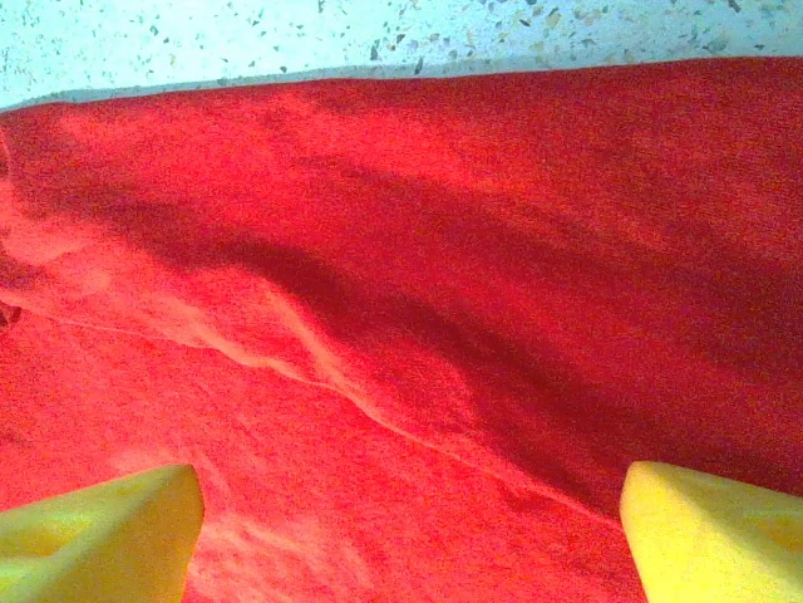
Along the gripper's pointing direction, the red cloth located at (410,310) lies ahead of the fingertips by 6cm.
